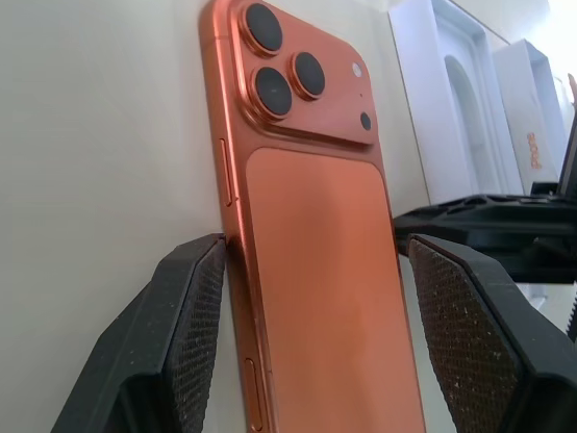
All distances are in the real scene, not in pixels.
Going straight from pixel (226, 242) to pixel (473, 377) covers 6.3 centimetres.
Going straight from pixel (328, 173) to pixel (496, 272) covers 6.6 centimetres.
Going straight from pixel (329, 351) to pixel (337, 248) covers 3.1 centimetres.
From the viewpoint of this photo, pixel (329, 351) is 11.5 centimetres away.
The estimated depth of pixel (337, 248) from the camera is 12.7 centimetres.
From the lens, pixel (473, 377) is about 7.0 centimetres away.
The distance between the lens and pixel (328, 173) is 13.2 centimetres.
In terms of distance to the camera, between pixel (496, 272) and pixel (226, 242) the larger belongs to pixel (226, 242).
